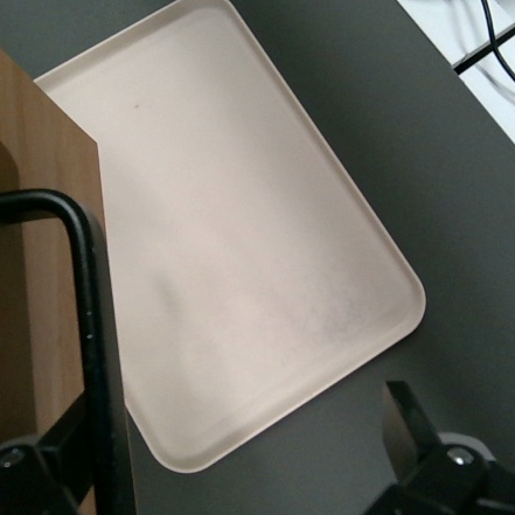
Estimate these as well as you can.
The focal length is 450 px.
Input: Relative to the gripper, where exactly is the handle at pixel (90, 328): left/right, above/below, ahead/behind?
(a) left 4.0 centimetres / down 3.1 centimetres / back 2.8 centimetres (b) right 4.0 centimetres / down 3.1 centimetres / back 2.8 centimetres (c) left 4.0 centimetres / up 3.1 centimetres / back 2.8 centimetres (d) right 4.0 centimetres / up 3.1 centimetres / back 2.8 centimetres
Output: c
